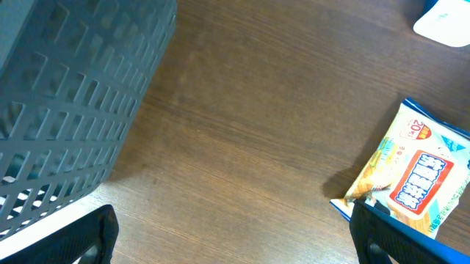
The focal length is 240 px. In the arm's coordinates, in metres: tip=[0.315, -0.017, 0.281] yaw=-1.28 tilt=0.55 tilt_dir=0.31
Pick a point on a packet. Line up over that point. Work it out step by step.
Packet: pixel (412, 180)
Going straight down, the gripper lands at: (236, 170)
Offset right in the image ≈ 0.268 m
Offset up in the image ≈ -0.011 m
Image right, in the arm's axes = (cos(yaw), sin(yaw)) = (cos(-1.28), sin(-1.28)) = (0.287, -0.958)
Image up, in the arm's axes = (-sin(yaw), cos(yaw)) = (0.958, 0.287)
Move = offset right × image right + offset up × image up = 0.268 × (0.287, -0.958) + (-0.011) × (0.958, 0.287) = (0.066, -0.260) m
New position = tip + move = (0.315, -0.017) + (0.066, -0.260) = (0.381, -0.277) m
Distance to move = √(0.066² + (-0.260)²) = 0.268 m
Already lined up (within 0.02 m)? 0.268 ≥ 0.02, so no
